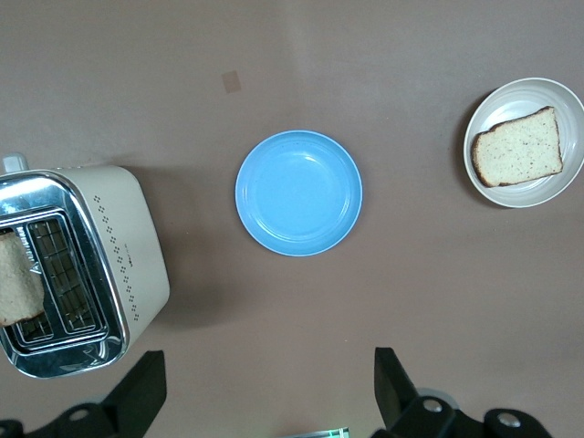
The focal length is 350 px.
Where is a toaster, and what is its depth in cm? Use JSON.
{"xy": [79, 219], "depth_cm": 39.4}
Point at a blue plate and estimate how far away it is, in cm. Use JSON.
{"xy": [298, 189], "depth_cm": 56.8}
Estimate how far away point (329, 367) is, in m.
0.640
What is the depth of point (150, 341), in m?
0.621
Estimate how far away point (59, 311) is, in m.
0.421
